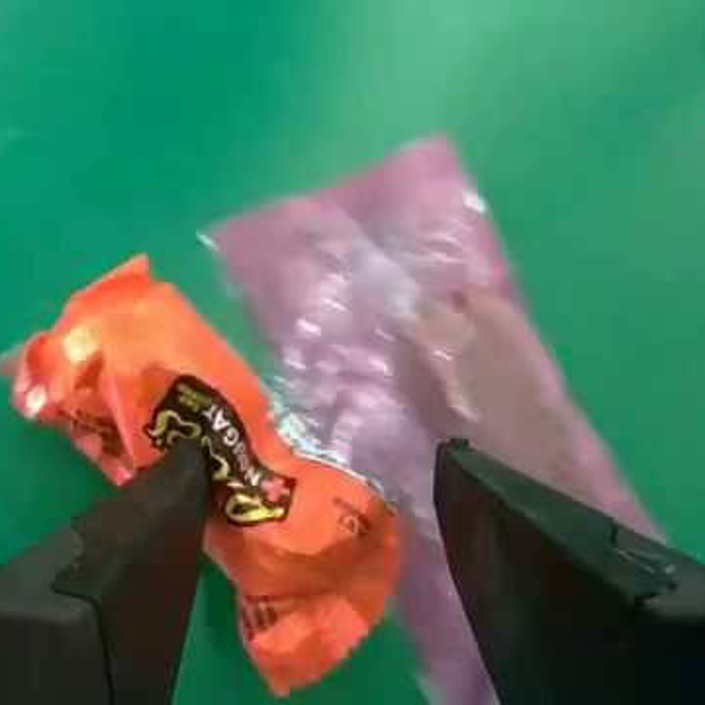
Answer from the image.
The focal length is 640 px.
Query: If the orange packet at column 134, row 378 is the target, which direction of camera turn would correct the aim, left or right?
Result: left
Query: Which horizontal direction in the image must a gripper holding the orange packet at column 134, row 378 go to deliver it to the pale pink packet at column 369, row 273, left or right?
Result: right
